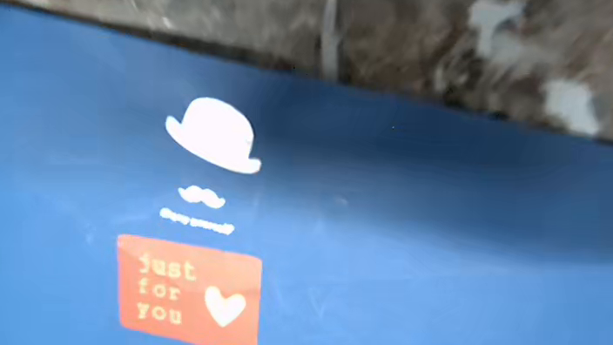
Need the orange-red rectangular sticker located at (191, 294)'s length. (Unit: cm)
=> 3.7 cm
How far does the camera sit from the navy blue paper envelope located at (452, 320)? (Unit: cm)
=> 14.1 cm
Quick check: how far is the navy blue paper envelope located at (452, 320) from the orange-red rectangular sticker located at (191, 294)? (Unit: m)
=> 0.065 m
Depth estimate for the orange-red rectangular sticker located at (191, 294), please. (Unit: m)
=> 0.151 m
